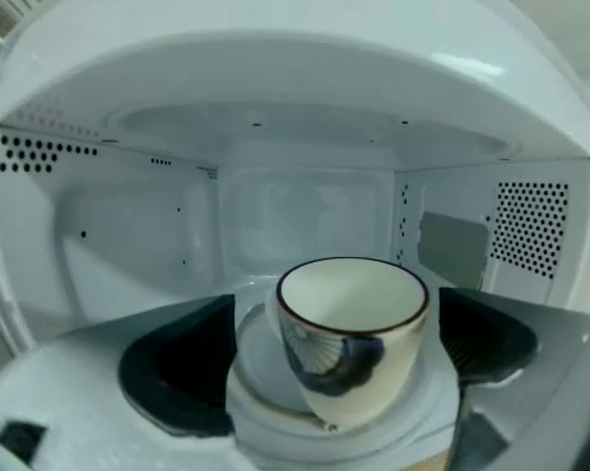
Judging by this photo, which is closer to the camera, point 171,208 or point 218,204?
point 171,208

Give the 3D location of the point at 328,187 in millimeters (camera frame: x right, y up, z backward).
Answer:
(49, 72, -279)

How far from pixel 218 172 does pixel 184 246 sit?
0.369ft

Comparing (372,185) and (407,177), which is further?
(372,185)

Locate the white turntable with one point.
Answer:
(432, 409)

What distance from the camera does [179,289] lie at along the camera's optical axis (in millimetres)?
211

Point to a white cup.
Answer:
(349,340)

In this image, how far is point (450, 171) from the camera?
0.505 feet

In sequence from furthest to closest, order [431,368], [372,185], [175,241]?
[372,185] → [175,241] → [431,368]

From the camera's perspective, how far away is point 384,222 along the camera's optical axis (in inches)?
11.50

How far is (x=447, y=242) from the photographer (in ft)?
0.56

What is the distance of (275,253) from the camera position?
1.019 feet

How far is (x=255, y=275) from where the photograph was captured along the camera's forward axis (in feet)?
1.03

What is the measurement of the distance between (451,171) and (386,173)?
0.12 meters

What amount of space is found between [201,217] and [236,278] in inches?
4.17

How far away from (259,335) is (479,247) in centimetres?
22.5

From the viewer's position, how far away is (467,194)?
135mm

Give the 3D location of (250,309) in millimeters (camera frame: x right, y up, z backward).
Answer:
(-54, -89, -229)

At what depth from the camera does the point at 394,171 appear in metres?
0.25
